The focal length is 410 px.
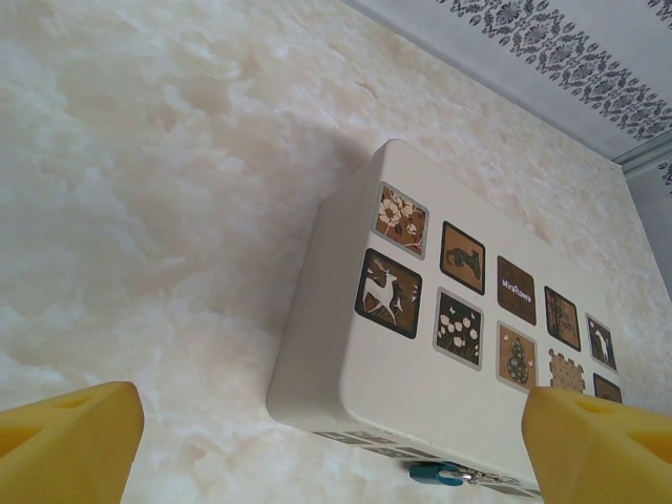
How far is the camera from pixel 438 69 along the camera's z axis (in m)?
0.511

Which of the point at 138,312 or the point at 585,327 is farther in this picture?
the point at 585,327

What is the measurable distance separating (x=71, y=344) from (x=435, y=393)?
0.184 meters

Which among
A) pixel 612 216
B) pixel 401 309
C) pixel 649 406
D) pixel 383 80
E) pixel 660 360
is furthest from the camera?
pixel 612 216

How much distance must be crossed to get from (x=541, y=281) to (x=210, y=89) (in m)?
0.283

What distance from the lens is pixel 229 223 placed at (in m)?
0.277

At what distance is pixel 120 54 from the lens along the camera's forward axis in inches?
10.98

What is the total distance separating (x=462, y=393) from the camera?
219 millimetres

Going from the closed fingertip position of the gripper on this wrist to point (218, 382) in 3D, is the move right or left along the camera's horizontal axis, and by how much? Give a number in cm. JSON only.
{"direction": "left", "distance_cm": 6.4}

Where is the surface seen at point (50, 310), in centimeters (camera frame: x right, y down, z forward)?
(-14.0, 2.8, 20.5)

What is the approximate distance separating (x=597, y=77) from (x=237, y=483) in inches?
28.51

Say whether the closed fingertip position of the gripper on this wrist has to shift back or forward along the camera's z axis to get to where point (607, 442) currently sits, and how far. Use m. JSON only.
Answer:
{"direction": "back", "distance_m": 0.026}

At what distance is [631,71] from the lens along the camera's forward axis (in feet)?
2.015

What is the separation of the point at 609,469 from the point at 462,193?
0.236 meters

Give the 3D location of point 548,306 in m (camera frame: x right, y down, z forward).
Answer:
(0.156, 0.036, 0.292)

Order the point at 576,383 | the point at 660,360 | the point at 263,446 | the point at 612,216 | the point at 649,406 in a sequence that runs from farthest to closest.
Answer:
1. the point at 612,216
2. the point at 660,360
3. the point at 649,406
4. the point at 576,383
5. the point at 263,446

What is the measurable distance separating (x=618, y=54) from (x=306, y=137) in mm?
532

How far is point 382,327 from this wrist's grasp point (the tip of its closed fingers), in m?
0.115

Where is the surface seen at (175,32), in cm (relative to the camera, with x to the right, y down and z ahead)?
(-11.6, -17.0, 31.1)

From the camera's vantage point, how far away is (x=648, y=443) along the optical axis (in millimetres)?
70

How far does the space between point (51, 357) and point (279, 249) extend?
0.147 meters

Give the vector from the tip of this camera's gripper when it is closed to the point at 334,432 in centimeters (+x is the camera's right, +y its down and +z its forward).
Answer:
(0.2, 6.3, 13.4)

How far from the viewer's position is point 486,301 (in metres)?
0.257

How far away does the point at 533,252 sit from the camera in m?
0.309

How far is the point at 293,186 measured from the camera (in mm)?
319

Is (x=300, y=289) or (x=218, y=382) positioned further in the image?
(x=300, y=289)

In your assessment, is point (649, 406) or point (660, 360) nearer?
point (649, 406)
